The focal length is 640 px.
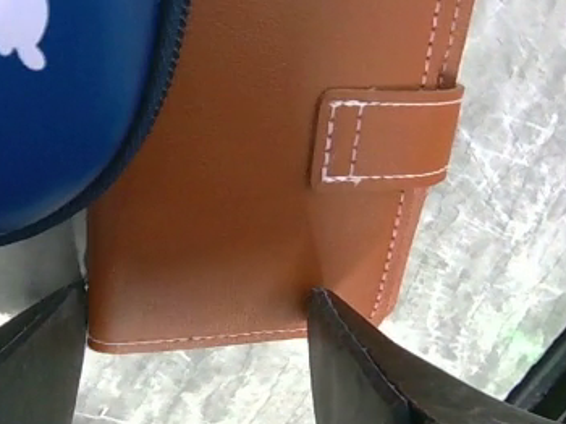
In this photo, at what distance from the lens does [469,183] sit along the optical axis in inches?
7.03

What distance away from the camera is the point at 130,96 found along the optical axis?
0.087m

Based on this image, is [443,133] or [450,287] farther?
[450,287]

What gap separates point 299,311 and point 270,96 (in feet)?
0.184

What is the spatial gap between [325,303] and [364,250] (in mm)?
25

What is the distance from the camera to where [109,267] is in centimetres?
13.4

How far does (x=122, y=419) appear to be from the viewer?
167 mm

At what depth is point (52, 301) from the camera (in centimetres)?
12.7

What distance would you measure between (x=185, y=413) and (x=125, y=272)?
2.35 inches

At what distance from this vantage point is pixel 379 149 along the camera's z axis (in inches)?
5.49

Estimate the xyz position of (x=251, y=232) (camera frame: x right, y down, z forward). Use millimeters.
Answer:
(-7, 4, 140)

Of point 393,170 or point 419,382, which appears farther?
point 393,170

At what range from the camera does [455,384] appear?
0.302ft

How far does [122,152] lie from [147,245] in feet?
0.145

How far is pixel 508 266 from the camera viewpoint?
19.9 cm

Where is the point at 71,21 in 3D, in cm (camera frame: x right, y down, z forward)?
(-2.7, -2.4, 7.8)

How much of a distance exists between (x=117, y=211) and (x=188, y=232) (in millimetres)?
16

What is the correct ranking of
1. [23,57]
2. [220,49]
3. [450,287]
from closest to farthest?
[23,57]
[220,49]
[450,287]

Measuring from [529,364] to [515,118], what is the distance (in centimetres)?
9.4

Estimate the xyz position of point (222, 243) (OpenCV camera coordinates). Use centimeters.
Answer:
(-1.3, 0.7, 13.9)

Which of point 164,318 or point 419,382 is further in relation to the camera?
point 164,318

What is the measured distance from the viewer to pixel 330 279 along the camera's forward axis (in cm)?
15.4

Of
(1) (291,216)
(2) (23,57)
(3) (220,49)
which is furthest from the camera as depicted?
(1) (291,216)
